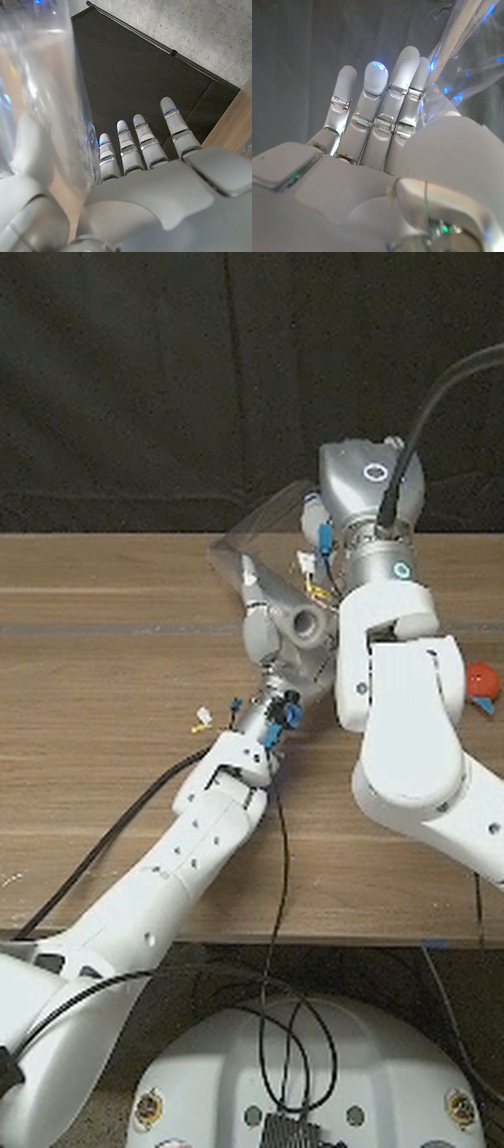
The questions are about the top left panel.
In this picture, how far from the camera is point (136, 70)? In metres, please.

0.741 m

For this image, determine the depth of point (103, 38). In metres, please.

0.820 m

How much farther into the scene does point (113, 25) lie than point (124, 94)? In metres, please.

0.213 m

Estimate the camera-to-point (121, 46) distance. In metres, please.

0.807 m

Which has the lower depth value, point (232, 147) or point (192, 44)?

point (232, 147)

